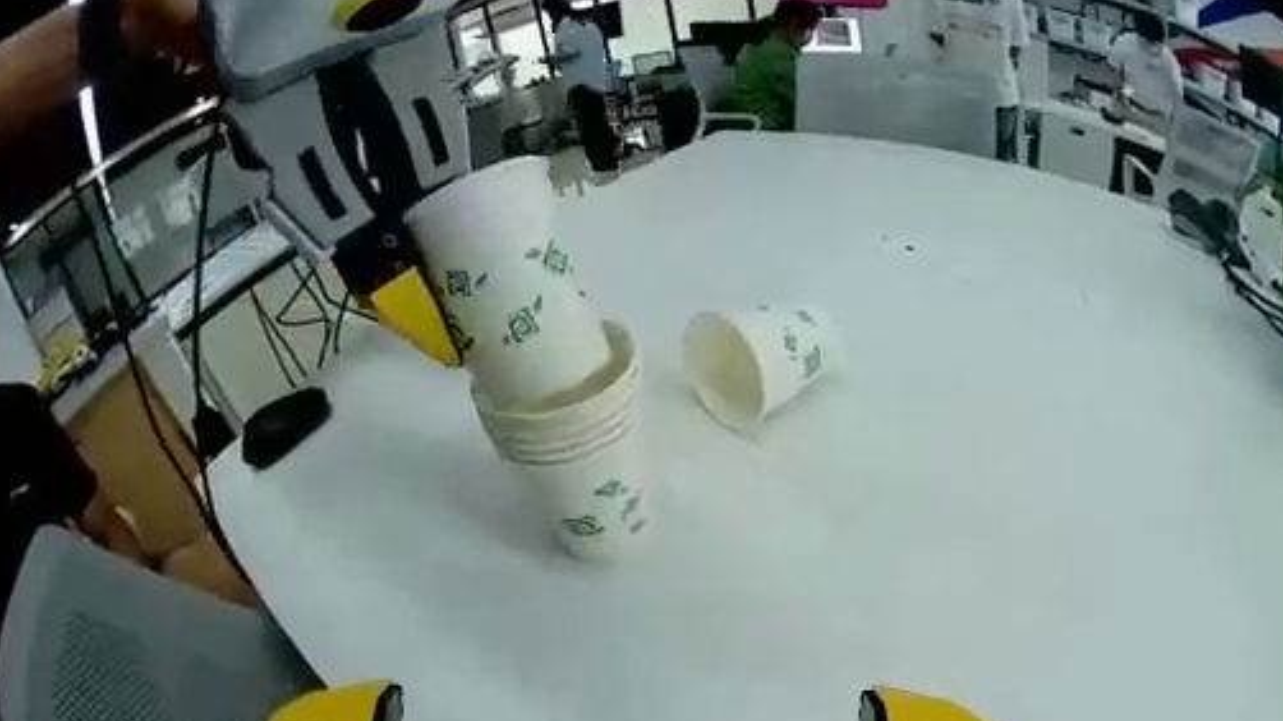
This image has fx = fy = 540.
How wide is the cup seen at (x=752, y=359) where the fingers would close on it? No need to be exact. 6 centimeters.
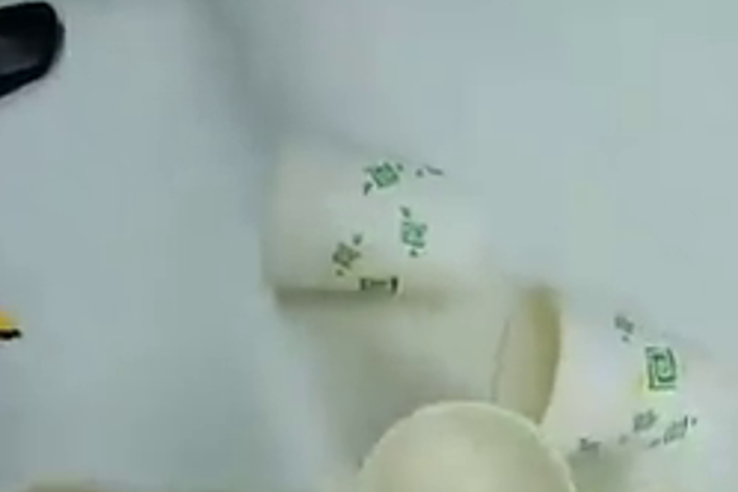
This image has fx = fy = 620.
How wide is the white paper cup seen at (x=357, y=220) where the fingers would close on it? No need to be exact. 5 centimeters.
